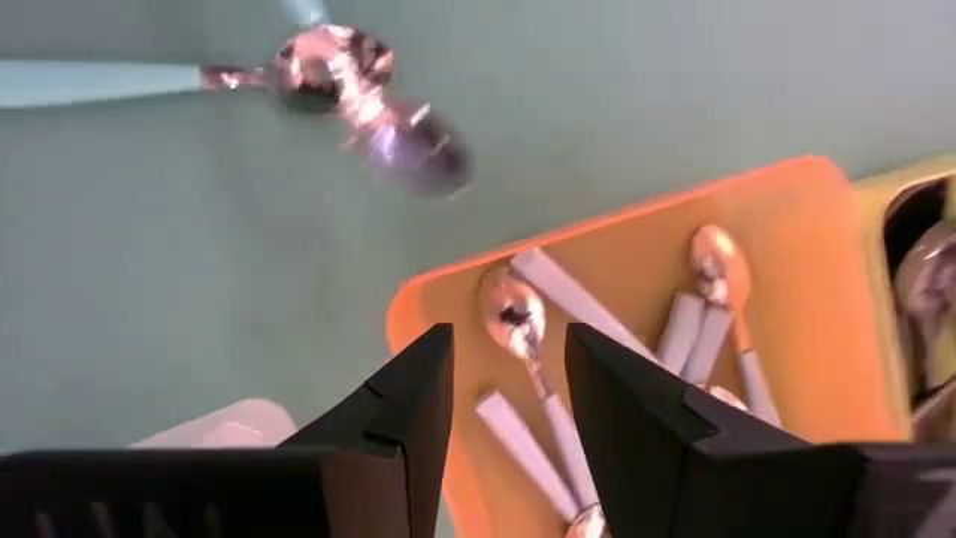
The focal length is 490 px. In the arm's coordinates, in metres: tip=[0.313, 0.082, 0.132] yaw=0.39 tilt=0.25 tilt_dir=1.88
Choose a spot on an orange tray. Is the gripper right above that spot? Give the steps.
Orange tray: at (781, 206)
Where the gripper would land: (490, 277)
Offset right in the picture ≈ 0.132 m
Offset up in the picture ≈ 0.035 m
Picture right, in the arm's axes = (cos(yaw), sin(yaw)) = (cos(0.39), sin(0.39)) = (0.925, 0.380)
Picture up, in the arm's axes = (-sin(yaw), cos(yaw)) = (-0.380, 0.925)
Move = offset right × picture right + offset up × picture up = 0.132 × (0.925, 0.380) + 0.035 × (-0.380, 0.925) = (0.109, 0.083) m
Goal = tip + move = (0.313, 0.082) + (0.109, 0.083) = (0.422, 0.165) m
Distance to move = √(0.109² + 0.083²) = 0.137 m
Lined up (within 0.02 m)? 0.137 ≥ 0.02, so no
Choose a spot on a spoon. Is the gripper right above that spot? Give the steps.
Spoon: at (719, 260)
Where the gripper would land: (490, 277)
Offset right in the picture ≈ 0.119 m
Offset up in the picture ≈ 0.008 m
Picture right, in the arm's axes = (cos(yaw), sin(yaw)) = (cos(0.39), sin(0.39)) = (0.925, 0.380)
Picture up, in the arm's axes = (-sin(yaw), cos(yaw)) = (-0.380, 0.925)
Move = offset right × picture right + offset up × picture up = 0.119 × (0.925, 0.380) + 0.008 × (-0.380, 0.925) = (0.107, 0.053) m
Goal = tip + move = (0.313, 0.082) + (0.107, 0.053) = (0.420, 0.135) m
Distance to move = √(0.107² + 0.053²) = 0.119 m
Lined up (within 0.02 m)? 0.119 ≥ 0.02, so no
